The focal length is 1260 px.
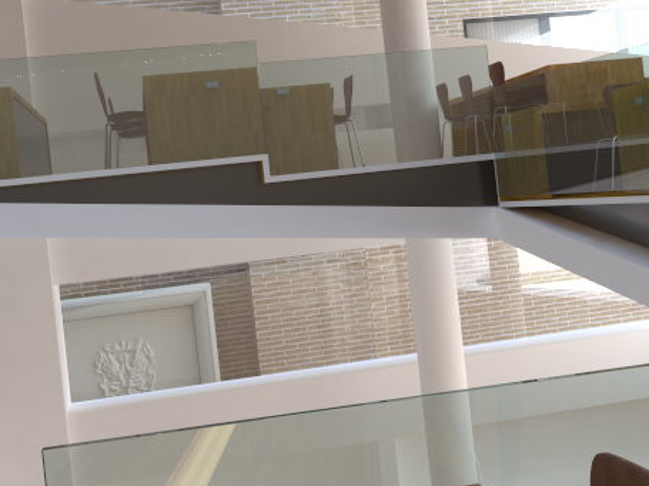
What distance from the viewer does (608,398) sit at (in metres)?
2.40

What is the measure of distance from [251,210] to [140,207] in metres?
0.72

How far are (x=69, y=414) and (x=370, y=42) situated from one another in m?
4.79

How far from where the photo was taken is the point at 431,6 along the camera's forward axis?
13533 mm

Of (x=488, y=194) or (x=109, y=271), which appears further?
(x=109, y=271)

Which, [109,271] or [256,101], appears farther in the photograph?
[109,271]

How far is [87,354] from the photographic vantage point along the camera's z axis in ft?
43.1

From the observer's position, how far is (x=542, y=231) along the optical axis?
26.3ft

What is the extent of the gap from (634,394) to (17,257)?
10851 millimetres

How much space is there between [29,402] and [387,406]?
35.5 feet

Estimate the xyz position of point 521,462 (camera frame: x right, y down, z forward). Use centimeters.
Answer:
(37, 42, 239)

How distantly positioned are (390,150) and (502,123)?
31.5 inches

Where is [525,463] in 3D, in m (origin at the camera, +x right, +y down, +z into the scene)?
(0.38, 0.42, 2.39)

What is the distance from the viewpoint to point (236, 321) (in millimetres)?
13337

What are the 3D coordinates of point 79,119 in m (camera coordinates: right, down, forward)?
(-1.58, -0.81, 8.44)

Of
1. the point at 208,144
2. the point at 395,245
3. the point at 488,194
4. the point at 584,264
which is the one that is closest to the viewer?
the point at 584,264

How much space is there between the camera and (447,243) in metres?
11.5

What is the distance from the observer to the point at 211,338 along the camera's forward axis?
13307 millimetres

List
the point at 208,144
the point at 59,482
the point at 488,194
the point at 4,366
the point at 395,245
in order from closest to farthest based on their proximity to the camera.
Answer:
the point at 59,482, the point at 208,144, the point at 488,194, the point at 4,366, the point at 395,245

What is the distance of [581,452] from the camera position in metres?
2.40

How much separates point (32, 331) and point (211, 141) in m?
4.87

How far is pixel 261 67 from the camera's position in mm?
8597

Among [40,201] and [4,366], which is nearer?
[40,201]
